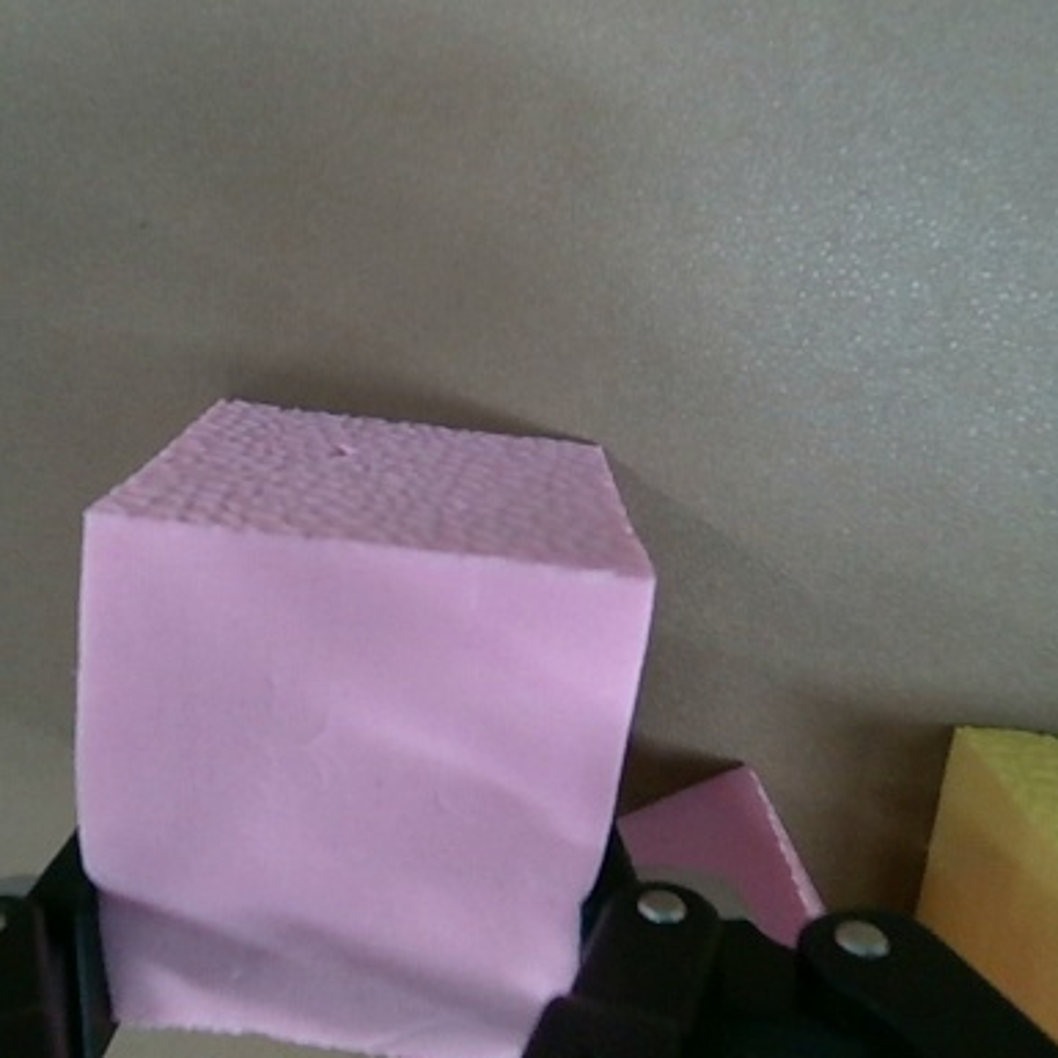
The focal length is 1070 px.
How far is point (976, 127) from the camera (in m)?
0.149
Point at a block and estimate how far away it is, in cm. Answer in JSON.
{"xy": [366, 630], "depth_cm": 11.3}
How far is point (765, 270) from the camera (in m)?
0.156
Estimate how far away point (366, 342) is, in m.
0.163
